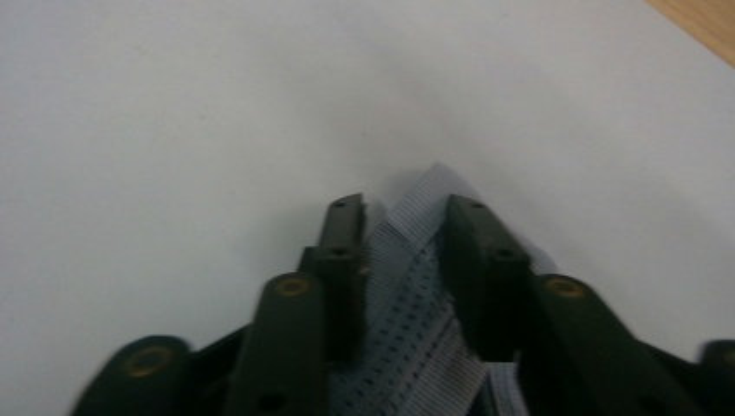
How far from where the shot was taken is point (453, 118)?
125mm

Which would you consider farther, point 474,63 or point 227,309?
point 474,63

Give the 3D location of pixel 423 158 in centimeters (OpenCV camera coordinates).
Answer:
(1.8, -1.6, 12.1)

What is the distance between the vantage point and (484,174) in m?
0.121

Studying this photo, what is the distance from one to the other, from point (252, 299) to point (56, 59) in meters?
0.105

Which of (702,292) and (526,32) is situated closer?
(702,292)

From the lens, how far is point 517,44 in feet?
0.441

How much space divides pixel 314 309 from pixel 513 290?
3.7 centimetres

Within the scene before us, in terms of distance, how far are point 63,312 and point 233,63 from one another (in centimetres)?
9.0

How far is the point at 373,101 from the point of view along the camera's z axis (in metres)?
0.126

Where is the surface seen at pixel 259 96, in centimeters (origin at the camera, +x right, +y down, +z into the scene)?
(-3.6, -3.7, 12.4)

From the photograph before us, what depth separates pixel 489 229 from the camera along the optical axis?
80 millimetres

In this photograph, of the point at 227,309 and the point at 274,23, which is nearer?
the point at 227,309

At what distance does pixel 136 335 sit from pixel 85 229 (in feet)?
0.116

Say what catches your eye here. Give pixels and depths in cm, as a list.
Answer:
- shoulder strap [416, 293]: 9.1 cm

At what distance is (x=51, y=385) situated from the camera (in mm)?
99

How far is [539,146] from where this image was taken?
0.124 metres

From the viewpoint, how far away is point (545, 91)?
0.426 ft
